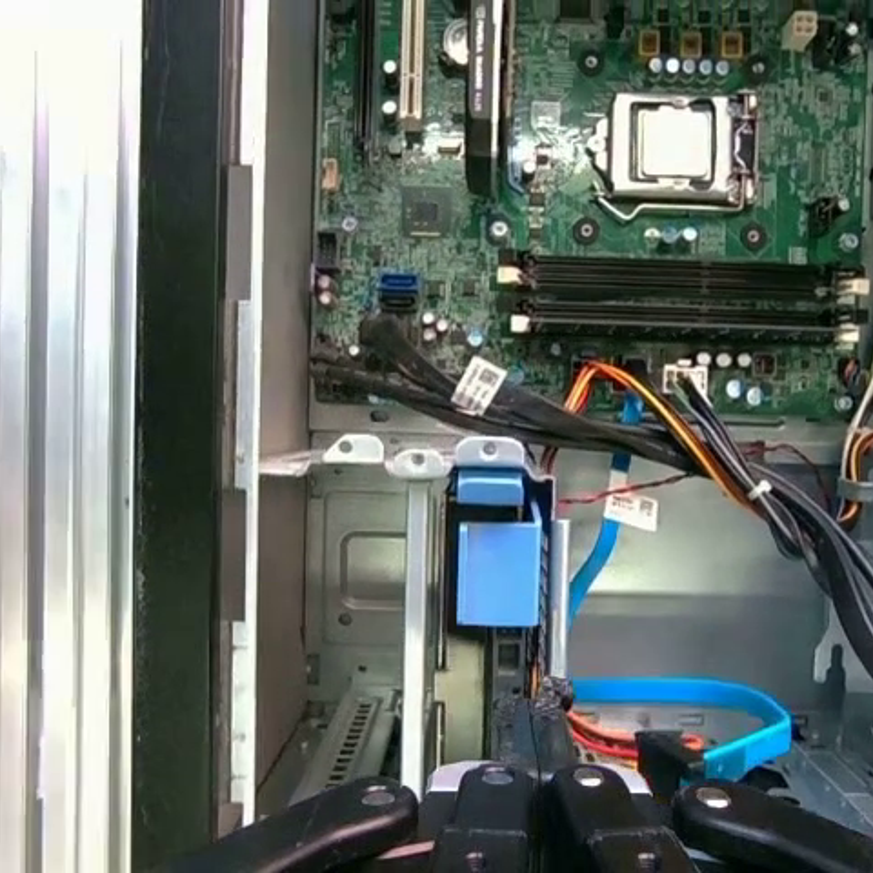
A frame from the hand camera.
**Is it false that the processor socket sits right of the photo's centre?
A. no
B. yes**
A.

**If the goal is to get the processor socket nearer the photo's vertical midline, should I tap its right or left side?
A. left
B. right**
B.

